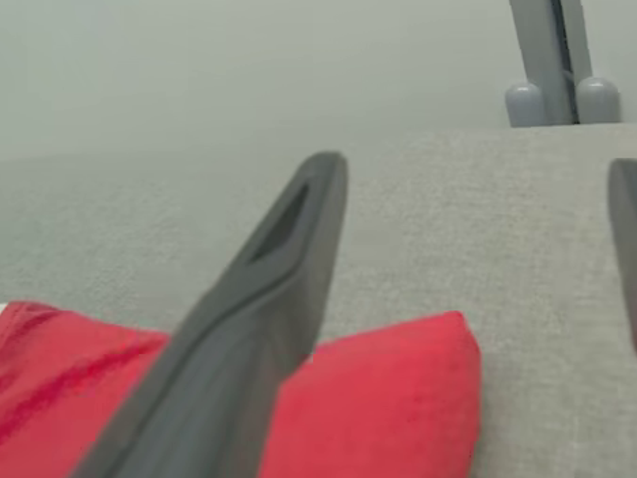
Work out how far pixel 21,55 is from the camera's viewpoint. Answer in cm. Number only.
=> 91.0
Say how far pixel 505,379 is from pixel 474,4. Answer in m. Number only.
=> 0.445
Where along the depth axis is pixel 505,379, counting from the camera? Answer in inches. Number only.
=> 8.7
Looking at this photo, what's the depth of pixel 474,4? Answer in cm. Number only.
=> 57.3
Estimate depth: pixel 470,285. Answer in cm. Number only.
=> 26.1
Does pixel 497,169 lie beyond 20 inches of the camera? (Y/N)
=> N.
